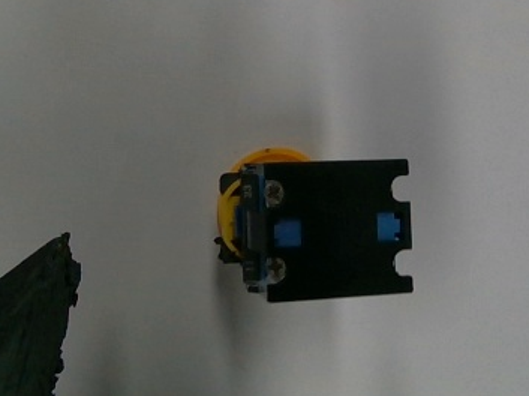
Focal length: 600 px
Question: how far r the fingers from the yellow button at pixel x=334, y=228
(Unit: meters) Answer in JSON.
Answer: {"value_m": 0.022}

